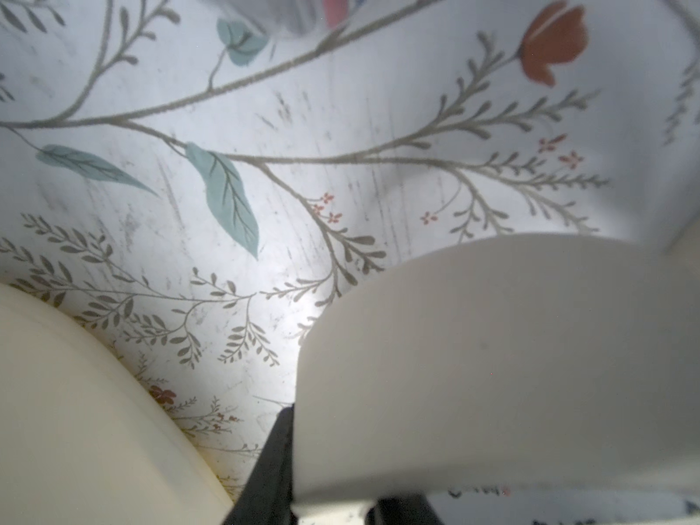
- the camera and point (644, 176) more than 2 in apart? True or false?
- true
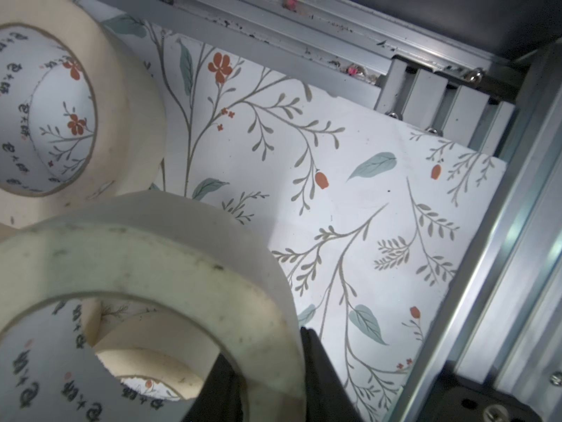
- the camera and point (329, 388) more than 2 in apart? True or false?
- true
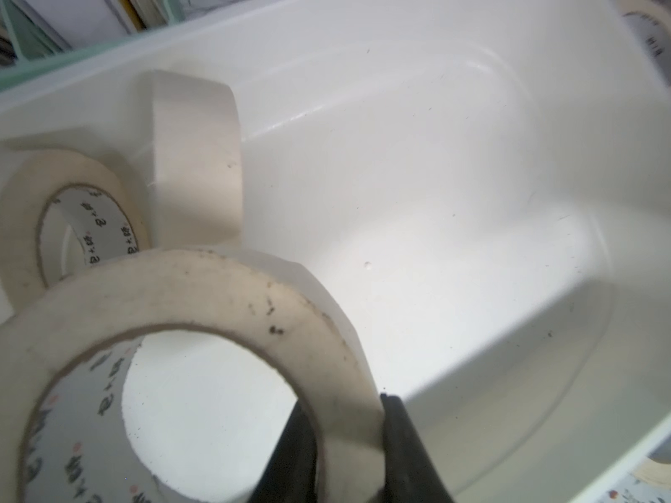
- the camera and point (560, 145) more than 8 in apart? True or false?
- true
